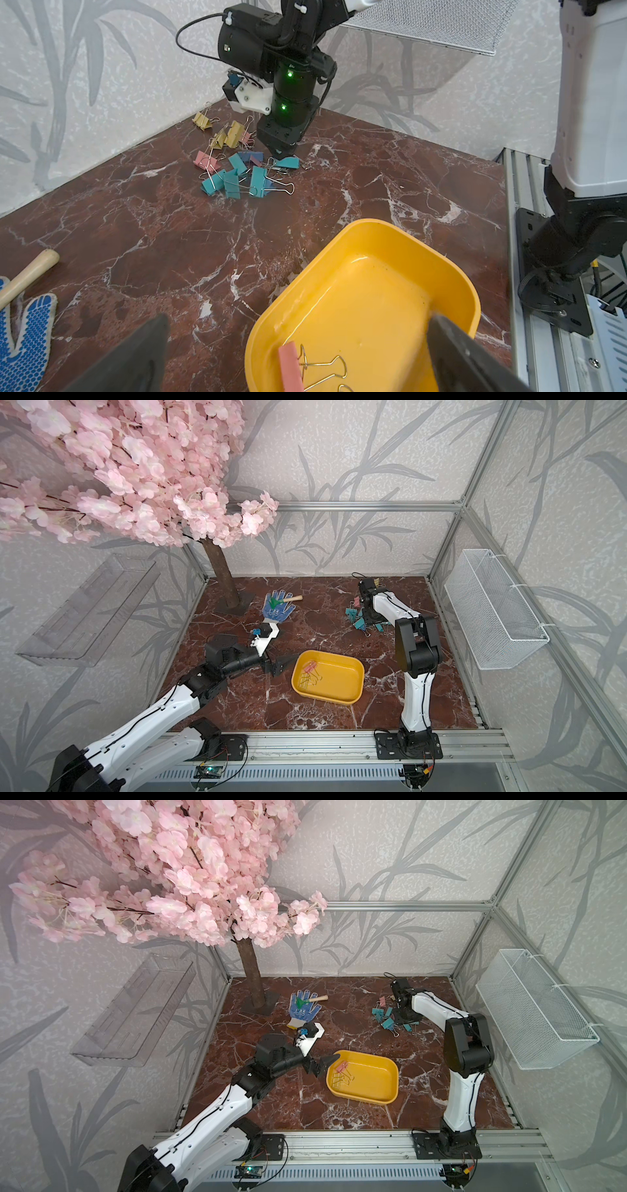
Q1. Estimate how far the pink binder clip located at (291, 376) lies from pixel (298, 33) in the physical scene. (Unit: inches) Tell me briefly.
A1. Just about 12.9 inches.

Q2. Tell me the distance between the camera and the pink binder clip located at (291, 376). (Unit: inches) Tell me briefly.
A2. 10.6 inches, roughly.

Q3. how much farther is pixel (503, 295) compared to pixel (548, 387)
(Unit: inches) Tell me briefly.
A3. 2.9 inches more distance.

